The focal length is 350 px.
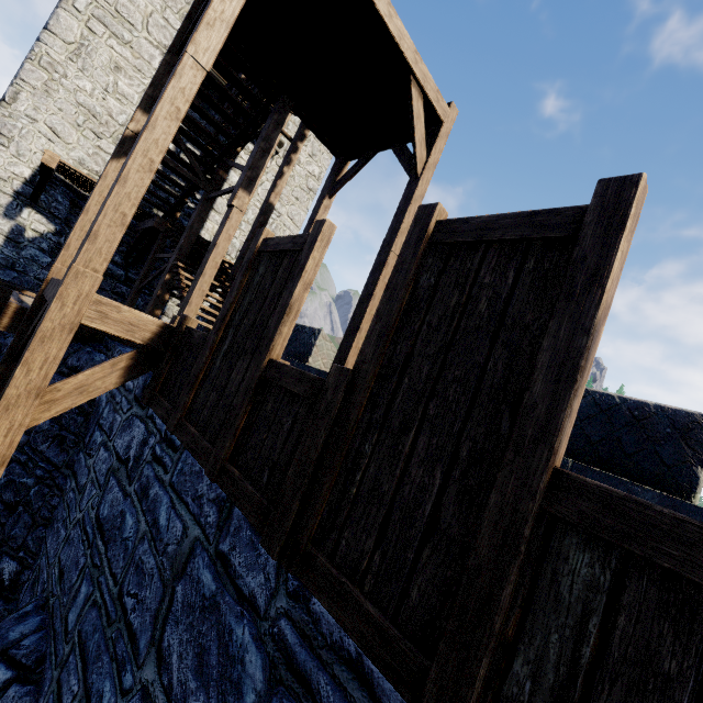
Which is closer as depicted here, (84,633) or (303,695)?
(303,695)

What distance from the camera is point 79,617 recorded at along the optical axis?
3387 mm

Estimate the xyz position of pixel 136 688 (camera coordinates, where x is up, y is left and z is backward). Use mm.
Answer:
(-2346, 1496, -2449)

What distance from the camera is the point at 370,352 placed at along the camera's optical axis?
2.01m

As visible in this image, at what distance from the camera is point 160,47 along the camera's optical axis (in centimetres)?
1178

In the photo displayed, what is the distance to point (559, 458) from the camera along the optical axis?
1.30 meters

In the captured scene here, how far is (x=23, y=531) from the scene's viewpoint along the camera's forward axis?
16.4 ft

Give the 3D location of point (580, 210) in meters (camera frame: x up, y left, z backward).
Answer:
(0.61, -1.00, -1.53)

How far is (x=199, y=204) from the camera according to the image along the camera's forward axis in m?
9.14

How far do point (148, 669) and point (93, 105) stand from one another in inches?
566

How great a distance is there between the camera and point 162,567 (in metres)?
2.78

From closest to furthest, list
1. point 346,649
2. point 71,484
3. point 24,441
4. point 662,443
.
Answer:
point 346,649 → point 662,443 → point 71,484 → point 24,441

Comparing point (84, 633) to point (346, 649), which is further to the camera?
point (84, 633)

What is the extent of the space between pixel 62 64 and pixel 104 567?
546 inches

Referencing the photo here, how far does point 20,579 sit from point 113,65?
549 inches

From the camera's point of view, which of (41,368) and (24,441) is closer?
(41,368)

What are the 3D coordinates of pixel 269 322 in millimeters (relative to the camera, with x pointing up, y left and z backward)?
(244, 687, -2949)

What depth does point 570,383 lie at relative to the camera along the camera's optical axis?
4.25 ft

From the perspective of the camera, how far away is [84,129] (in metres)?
10.8

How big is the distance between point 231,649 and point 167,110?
4.78 metres

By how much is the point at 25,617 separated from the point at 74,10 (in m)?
15.1

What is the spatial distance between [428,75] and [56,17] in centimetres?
1161

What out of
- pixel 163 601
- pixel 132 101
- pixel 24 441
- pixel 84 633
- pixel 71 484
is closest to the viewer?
pixel 163 601
